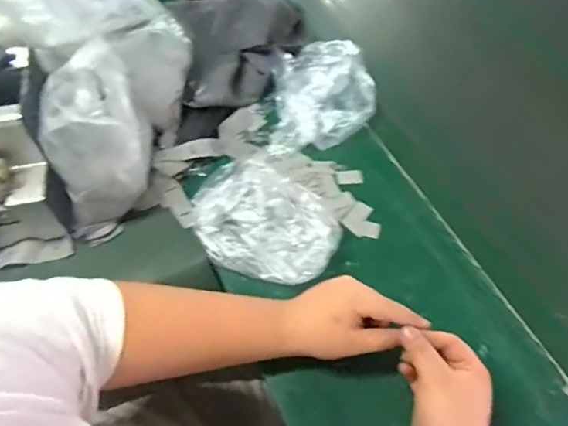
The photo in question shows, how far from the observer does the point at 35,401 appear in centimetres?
27.1

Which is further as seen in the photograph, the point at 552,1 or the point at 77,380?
the point at 552,1

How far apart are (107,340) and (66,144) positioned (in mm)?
223

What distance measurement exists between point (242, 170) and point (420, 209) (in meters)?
0.24

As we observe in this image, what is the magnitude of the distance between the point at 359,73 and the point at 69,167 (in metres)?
0.41

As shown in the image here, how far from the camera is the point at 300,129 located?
0.66 metres

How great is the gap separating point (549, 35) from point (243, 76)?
984mm

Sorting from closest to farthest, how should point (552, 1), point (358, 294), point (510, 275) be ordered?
point (358, 294) → point (552, 1) → point (510, 275)

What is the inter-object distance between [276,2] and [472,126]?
925 millimetres

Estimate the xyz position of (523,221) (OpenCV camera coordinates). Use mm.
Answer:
(711, 25, 1351)

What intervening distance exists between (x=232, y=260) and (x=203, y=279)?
0.05 m

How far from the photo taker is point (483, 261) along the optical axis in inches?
56.05

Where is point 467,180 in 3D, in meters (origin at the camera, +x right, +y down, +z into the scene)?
(0.581, -0.103, 1.449)

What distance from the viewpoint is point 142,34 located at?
0.65 m

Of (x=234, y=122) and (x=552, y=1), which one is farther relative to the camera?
(x=552, y=1)

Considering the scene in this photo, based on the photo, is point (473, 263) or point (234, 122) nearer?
point (473, 263)

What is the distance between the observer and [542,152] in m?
1.31

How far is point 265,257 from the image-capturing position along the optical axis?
0.54 meters

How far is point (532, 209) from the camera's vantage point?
1337mm

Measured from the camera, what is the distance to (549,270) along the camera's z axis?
4.270 ft

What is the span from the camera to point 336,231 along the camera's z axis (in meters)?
0.56

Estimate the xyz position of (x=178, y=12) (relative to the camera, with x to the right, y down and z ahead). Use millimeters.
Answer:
(-165, -315, 731)

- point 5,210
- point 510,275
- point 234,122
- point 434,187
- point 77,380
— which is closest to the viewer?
point 77,380
